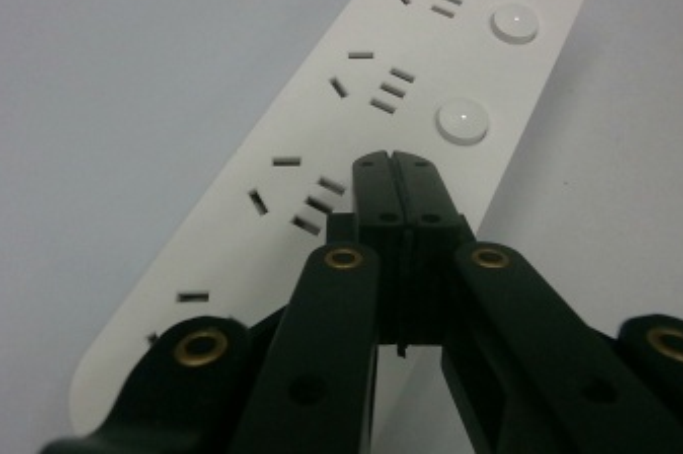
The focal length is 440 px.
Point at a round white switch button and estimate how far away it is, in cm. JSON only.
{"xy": [463, 122], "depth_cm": 12.6}
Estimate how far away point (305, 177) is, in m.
0.120
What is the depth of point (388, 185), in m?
0.094
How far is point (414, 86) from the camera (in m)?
0.133
